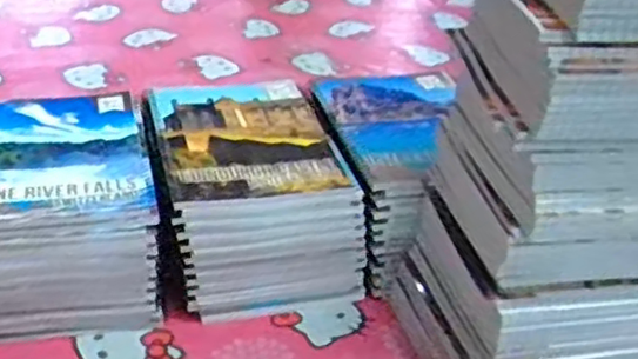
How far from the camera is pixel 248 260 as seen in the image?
2.051 feet

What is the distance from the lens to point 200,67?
3.513ft

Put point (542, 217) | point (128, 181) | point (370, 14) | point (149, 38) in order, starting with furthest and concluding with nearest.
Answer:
point (370, 14), point (149, 38), point (128, 181), point (542, 217)

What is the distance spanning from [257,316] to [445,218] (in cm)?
18.0

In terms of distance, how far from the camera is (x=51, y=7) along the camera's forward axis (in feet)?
3.932

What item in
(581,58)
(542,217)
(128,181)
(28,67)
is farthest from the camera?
(28,67)

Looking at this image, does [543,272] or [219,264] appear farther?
[219,264]

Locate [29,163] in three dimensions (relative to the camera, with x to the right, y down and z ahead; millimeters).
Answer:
(-236, -14, 616)

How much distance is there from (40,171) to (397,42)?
723mm

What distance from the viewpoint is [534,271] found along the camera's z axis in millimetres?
526

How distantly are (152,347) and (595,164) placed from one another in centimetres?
36.2

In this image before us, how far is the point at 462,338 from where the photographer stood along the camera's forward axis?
22.49 inches

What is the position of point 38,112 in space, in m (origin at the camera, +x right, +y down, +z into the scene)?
(-0.254, -0.061, 0.685)

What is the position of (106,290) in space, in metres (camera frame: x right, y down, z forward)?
(-0.165, 0.086, 0.589)

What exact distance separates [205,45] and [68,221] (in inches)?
24.56

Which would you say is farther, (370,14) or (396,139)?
(370,14)

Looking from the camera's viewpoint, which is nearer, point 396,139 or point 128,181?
point 128,181

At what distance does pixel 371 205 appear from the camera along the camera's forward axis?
64.7 centimetres

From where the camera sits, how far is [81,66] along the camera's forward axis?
104.0cm

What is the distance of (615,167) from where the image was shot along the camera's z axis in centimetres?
48.7

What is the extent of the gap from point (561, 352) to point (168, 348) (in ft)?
0.977

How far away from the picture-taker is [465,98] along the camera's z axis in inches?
22.40

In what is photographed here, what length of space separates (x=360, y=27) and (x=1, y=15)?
55.5cm
